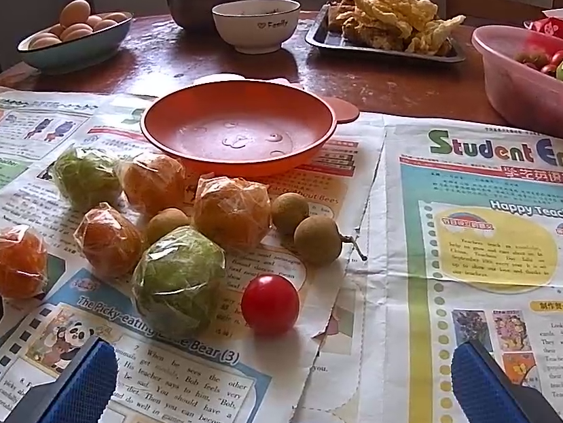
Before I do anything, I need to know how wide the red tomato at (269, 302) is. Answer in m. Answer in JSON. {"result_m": 0.03}
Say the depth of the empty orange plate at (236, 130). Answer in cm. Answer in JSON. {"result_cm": 34}
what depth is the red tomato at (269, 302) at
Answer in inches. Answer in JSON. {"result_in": 7}
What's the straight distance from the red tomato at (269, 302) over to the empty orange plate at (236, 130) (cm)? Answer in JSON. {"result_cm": 19}
